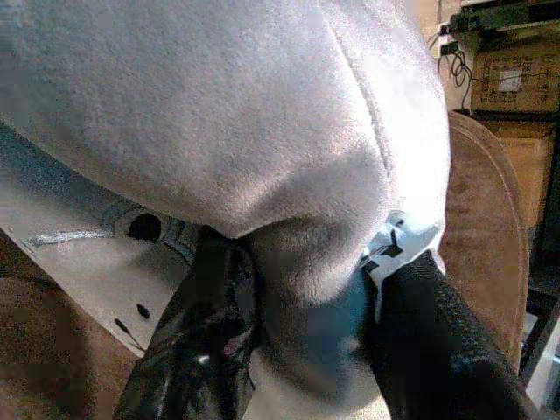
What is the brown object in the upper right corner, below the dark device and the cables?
It is a cardboard box.
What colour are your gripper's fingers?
Your gripper's fingers are black.
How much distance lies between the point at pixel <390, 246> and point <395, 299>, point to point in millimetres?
12 millimetres
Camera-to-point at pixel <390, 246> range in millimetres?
74 millimetres
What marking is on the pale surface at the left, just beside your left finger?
A cartoon-like eye with a dark pupil
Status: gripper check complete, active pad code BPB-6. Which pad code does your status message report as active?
BPB-6
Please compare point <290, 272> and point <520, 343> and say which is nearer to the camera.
point <290, 272>
